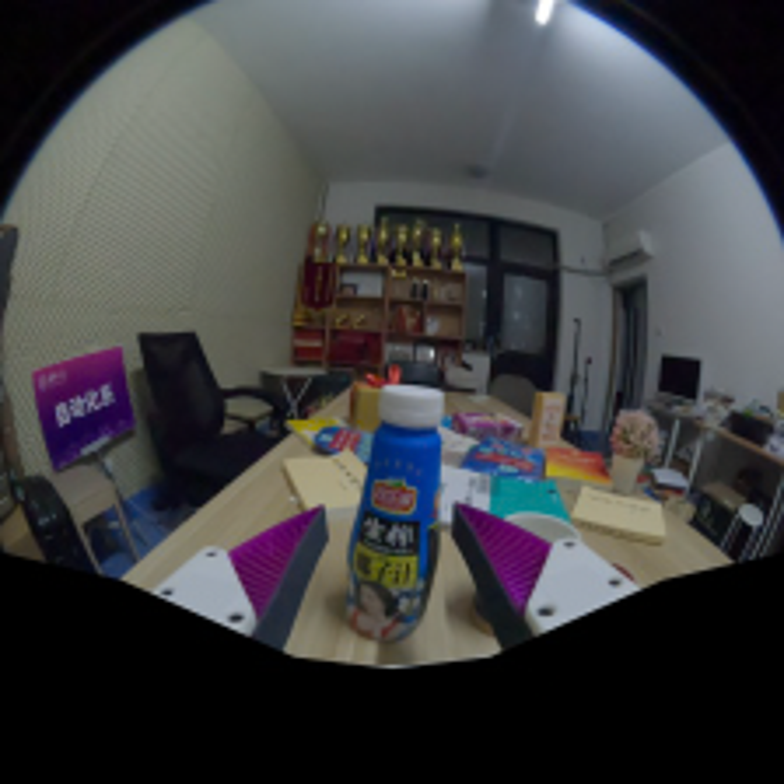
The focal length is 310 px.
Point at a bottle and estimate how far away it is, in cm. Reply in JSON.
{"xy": [397, 519], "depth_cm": 17.7}
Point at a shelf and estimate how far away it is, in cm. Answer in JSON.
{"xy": [390, 302], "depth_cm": 311.9}
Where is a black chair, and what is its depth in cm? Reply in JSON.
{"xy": [194, 397], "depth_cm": 126.4}
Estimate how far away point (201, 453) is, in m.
1.154
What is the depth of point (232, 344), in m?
2.073
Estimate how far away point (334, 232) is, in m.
3.095
